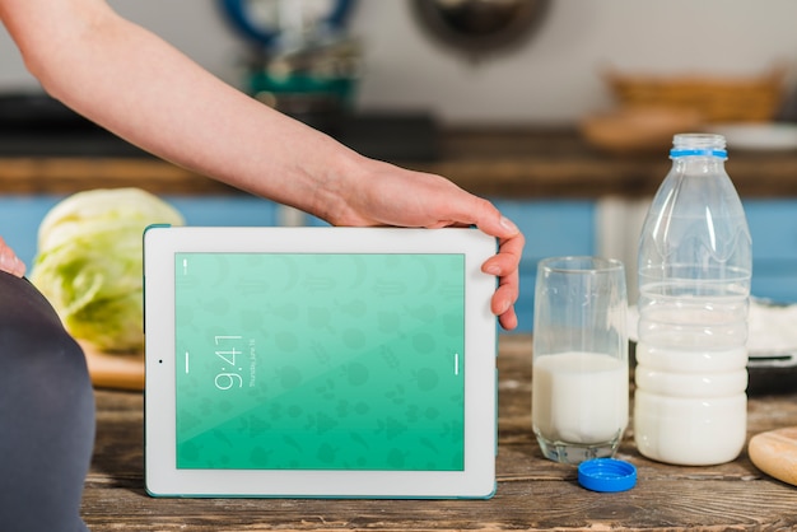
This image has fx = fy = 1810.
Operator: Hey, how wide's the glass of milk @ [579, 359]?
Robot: 7 cm.
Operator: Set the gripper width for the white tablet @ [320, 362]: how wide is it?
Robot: 24 cm.
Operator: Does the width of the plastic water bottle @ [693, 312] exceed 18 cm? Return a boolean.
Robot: False
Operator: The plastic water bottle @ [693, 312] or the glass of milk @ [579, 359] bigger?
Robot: The plastic water bottle.
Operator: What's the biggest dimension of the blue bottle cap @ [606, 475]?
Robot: 4 cm.
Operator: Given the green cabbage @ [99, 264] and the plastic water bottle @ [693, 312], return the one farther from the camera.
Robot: The green cabbage.
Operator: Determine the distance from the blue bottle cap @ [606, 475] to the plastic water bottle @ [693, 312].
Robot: 16 cm.
